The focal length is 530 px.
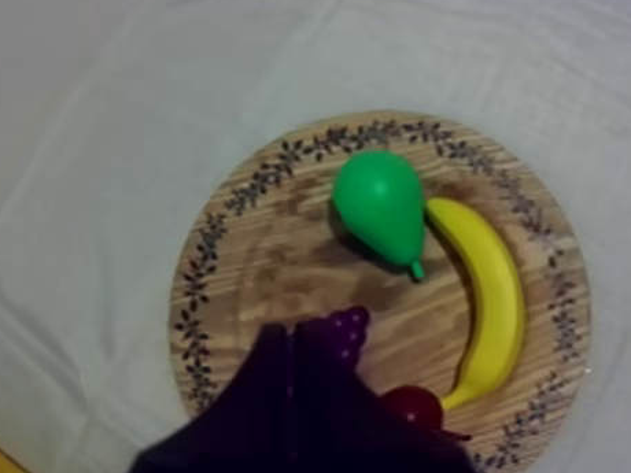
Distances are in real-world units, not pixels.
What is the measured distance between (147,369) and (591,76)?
471 millimetres

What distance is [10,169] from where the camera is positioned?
0.474 metres

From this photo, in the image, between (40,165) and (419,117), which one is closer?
(419,117)

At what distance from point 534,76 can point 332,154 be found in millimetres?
199

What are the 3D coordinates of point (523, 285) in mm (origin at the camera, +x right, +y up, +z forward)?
(158, -37, 380)

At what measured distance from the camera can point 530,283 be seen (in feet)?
1.243

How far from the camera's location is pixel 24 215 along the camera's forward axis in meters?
0.478

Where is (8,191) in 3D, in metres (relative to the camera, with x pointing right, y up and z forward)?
(-0.317, 0.047, 0.484)

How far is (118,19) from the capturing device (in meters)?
0.510

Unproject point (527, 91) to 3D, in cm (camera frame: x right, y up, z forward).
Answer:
(18.9, 12.7, 43.0)

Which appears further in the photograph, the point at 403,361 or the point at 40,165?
the point at 40,165

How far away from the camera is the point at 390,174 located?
36.3cm

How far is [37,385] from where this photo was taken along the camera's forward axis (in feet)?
1.399

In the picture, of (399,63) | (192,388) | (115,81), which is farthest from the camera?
(115,81)

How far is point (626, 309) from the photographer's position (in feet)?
1.201

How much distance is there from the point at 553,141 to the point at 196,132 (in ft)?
1.037

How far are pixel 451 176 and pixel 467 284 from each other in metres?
0.086

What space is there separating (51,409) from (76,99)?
1.037ft

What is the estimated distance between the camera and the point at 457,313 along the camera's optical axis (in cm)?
39.0

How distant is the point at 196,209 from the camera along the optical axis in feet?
1.472

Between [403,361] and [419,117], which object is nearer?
[403,361]

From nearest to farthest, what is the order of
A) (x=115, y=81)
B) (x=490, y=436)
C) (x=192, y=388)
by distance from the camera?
(x=490, y=436) < (x=192, y=388) < (x=115, y=81)

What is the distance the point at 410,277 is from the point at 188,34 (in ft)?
1.074
